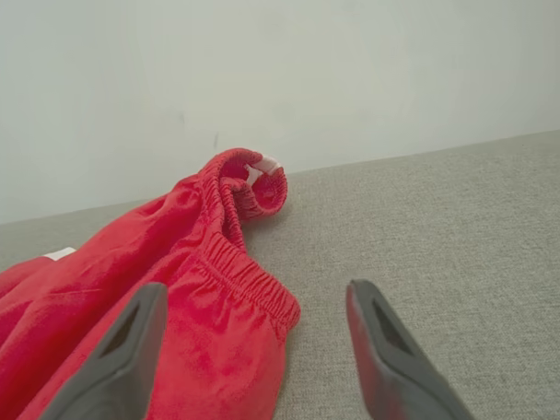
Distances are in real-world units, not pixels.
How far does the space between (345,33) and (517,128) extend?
0.233 m

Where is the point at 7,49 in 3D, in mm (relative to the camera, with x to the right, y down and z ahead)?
(-323, -190, 561)

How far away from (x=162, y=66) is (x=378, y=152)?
0.277 metres

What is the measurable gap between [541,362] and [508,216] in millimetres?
121

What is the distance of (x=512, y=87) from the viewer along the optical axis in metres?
0.545

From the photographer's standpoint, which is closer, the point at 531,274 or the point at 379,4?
the point at 531,274

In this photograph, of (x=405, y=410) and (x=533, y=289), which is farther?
(x=533, y=289)

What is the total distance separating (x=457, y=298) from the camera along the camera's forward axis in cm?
22.2

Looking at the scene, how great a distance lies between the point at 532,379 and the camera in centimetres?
17.4

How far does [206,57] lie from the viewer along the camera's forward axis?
552 mm

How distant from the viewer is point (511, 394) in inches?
6.66

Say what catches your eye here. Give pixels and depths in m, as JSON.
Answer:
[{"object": "gathered waistband", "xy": [249, 280], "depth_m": 0.213}]

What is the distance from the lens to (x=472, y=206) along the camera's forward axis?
0.987ft

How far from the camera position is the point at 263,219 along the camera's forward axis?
33.4 centimetres

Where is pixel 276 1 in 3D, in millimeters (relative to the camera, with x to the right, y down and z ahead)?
(-3, -222, 526)

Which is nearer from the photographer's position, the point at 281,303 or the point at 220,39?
the point at 281,303

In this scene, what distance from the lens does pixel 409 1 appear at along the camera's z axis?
518mm

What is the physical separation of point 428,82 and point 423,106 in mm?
26
